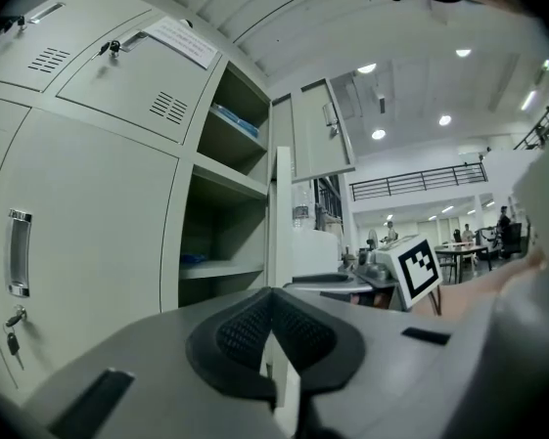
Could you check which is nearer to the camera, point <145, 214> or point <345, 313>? point <345, 313>
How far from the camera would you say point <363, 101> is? 11.0 ft
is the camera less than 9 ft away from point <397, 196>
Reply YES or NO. NO
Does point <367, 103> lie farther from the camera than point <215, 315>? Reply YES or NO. YES
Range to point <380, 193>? 16.9 ft
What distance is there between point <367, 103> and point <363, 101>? 0.5 ft
